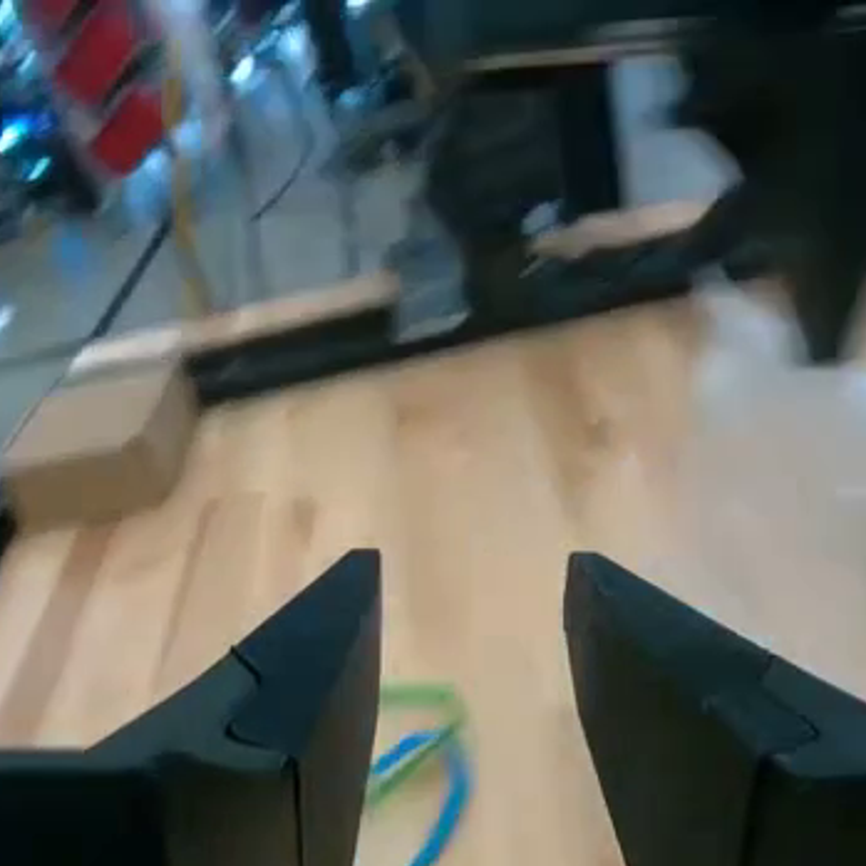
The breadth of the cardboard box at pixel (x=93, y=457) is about 12.7 cm.
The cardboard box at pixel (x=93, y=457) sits 50.8 cm from the camera.
